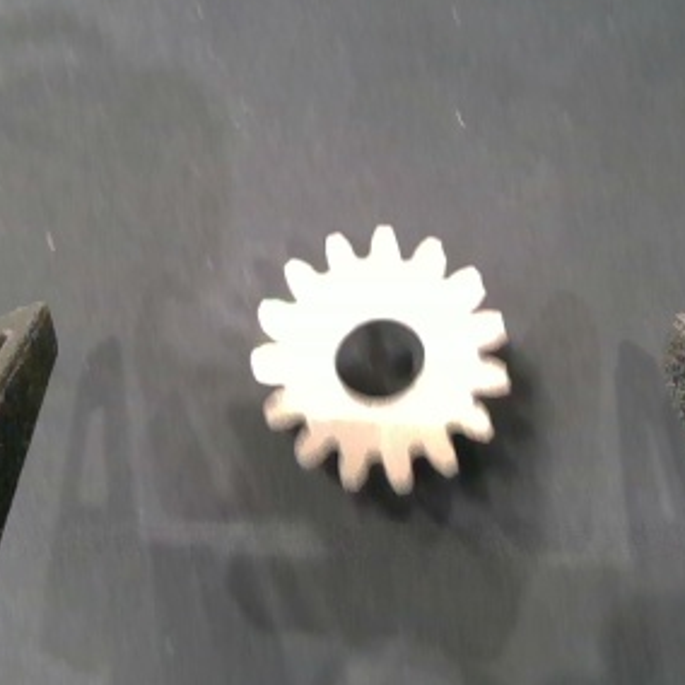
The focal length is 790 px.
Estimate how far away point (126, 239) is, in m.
0.158
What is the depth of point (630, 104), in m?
0.156
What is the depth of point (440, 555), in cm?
15.2
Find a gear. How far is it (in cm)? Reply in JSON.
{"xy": [387, 425], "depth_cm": 12.9}
